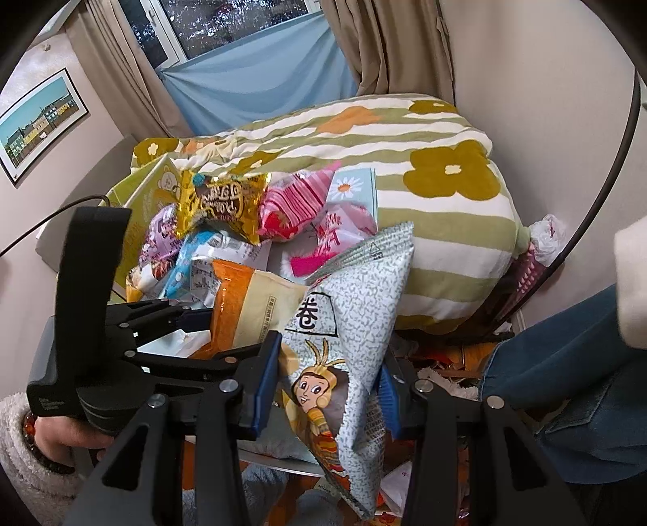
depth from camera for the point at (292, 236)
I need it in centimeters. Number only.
25.9
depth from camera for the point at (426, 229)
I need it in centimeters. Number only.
48.7
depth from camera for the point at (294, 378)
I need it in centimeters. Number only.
9.9
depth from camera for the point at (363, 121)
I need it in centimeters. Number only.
78.5
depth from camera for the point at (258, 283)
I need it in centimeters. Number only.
17.6
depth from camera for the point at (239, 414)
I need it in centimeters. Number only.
6.6
